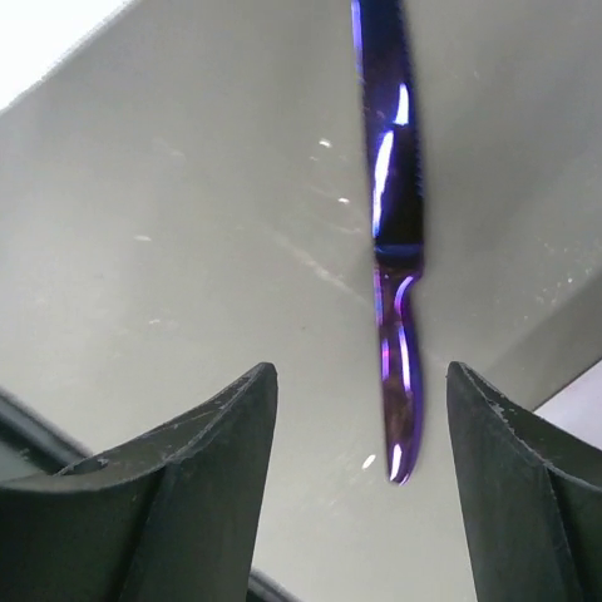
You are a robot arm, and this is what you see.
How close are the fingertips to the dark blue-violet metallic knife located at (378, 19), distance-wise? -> Approximately 11.1 centimetres.
